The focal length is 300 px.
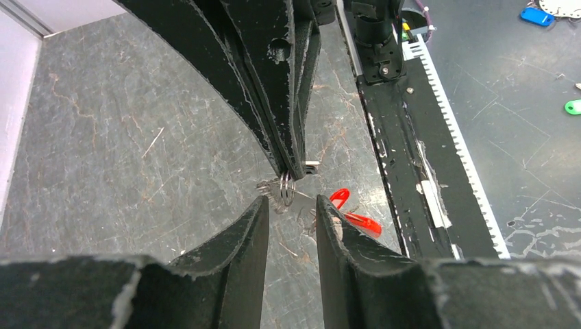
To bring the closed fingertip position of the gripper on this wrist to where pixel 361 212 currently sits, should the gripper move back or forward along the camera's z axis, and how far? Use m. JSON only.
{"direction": "forward", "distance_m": 0.293}

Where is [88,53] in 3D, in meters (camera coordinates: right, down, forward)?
(-0.479, -0.260, 0.678)

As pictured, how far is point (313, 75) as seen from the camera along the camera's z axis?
16.1 centimetres

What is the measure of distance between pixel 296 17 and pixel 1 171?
2.477 ft

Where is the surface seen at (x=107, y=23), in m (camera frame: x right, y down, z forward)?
(-0.450, -0.339, 0.702)

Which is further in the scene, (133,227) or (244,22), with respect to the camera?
(133,227)

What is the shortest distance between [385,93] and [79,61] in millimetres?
683

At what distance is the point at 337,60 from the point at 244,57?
0.472 m

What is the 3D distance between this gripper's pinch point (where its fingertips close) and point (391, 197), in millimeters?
329

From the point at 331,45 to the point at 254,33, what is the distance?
1.653 ft

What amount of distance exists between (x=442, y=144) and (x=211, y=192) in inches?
14.88

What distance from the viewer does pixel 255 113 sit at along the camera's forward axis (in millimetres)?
127

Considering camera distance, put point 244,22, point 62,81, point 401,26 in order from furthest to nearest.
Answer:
point 62,81, point 401,26, point 244,22

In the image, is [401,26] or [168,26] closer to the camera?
[168,26]

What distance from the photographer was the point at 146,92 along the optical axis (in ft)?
1.973

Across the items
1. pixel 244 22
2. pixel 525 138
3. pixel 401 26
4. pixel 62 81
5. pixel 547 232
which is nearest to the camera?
pixel 244 22

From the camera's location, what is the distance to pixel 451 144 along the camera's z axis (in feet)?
1.475

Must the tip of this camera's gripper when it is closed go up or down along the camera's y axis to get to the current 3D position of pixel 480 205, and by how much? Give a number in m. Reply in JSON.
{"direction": "down", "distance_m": 0.037}

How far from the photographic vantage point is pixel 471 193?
1.380 feet

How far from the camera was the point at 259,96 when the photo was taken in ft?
0.393

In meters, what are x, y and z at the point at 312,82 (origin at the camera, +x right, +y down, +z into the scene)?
(0.009, -0.045, 0.161)

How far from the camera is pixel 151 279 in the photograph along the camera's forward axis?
1.40 inches

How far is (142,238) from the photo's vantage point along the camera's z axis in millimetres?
491

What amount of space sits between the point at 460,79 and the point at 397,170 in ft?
0.627

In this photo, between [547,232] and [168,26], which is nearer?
[168,26]

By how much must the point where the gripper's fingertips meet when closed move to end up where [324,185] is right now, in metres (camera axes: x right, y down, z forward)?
(0.048, 0.013, 0.317)

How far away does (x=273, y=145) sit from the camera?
142 mm
